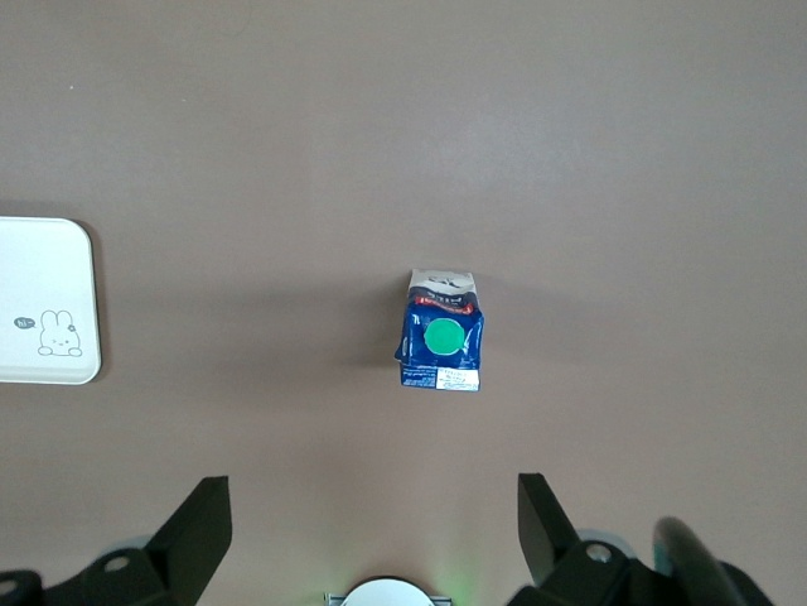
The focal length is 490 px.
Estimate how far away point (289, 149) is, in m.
0.596
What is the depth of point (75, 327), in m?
0.641
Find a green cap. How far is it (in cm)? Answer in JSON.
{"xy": [444, 335], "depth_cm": 42.7}
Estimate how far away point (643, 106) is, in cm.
57.6
